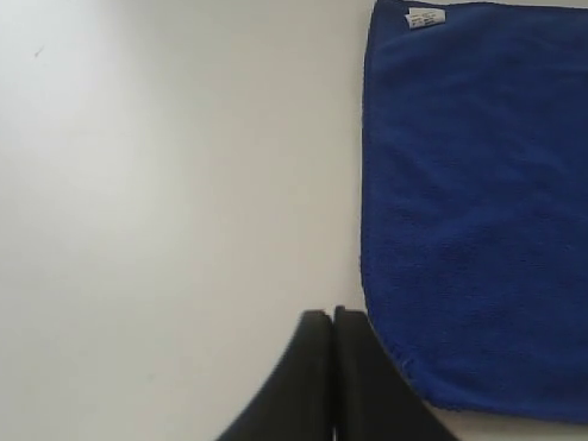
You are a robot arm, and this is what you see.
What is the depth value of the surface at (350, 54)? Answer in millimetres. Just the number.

433

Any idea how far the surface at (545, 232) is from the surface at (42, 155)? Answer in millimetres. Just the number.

320

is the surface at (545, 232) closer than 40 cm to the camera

Yes

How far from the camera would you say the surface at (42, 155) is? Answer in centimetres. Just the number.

39.4

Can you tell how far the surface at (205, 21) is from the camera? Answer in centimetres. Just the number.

46.4

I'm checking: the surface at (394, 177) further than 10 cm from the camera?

Yes

